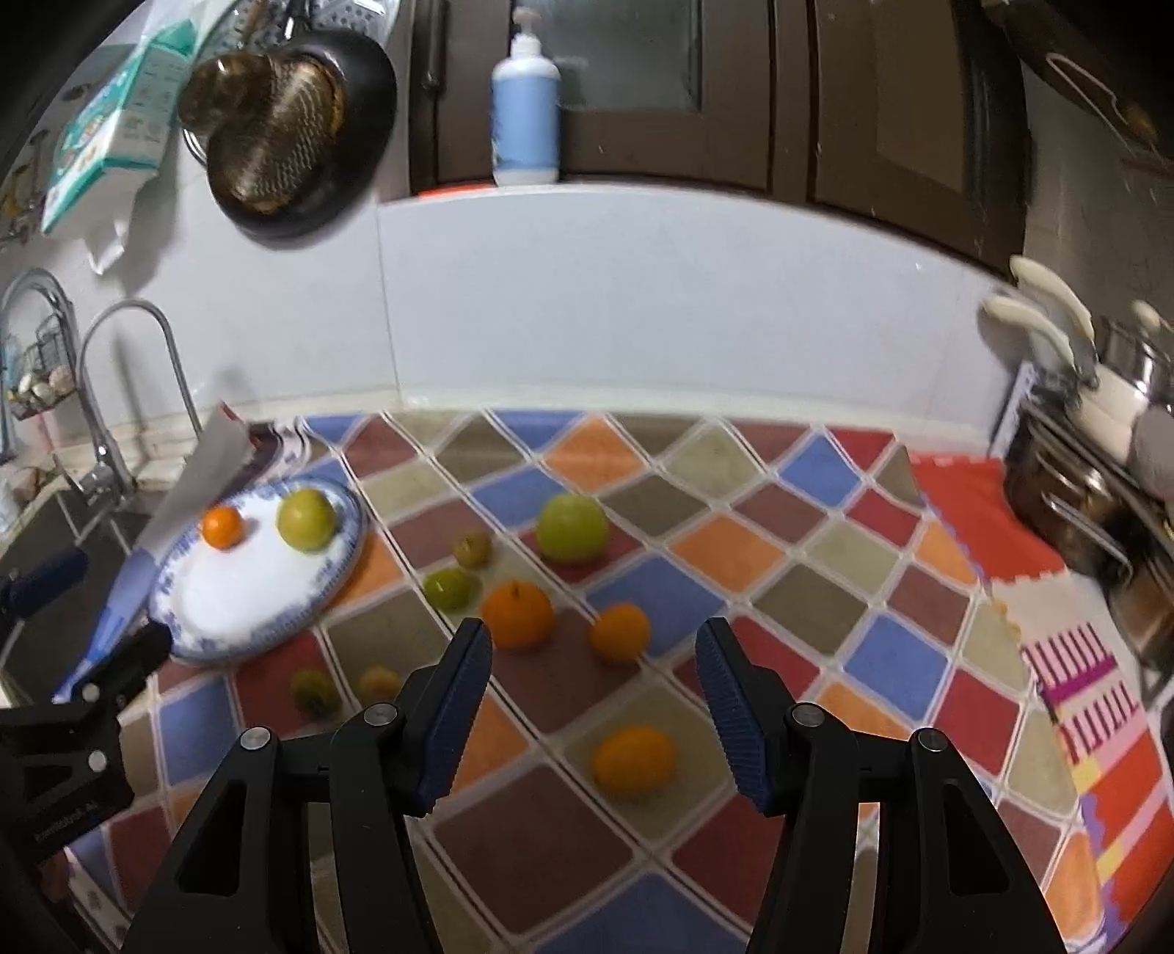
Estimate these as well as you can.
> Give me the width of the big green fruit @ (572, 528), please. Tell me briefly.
Looks like 4.9 cm.
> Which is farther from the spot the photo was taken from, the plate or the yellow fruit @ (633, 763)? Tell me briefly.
The more distant is the plate.
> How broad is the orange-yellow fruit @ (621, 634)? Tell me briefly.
I'd put it at 3.1 cm.
